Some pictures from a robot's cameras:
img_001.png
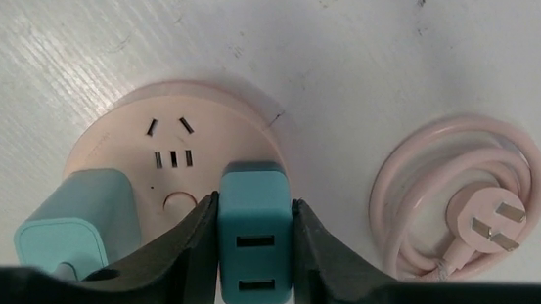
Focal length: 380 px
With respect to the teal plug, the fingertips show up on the right side of the frame.
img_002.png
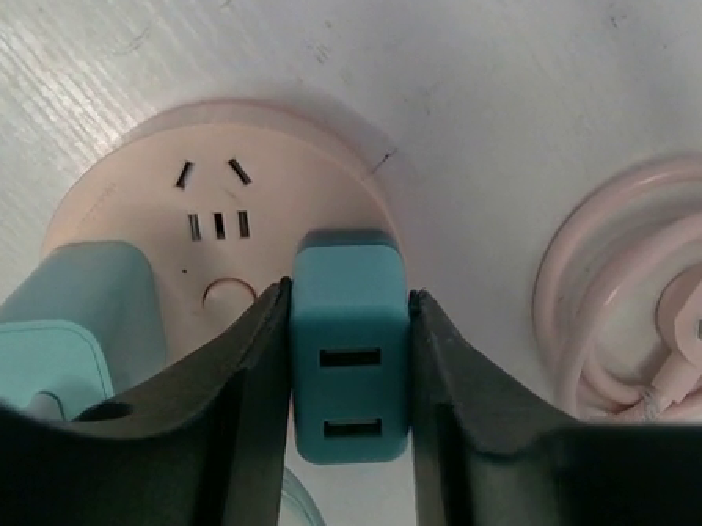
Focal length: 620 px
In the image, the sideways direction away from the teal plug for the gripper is right.
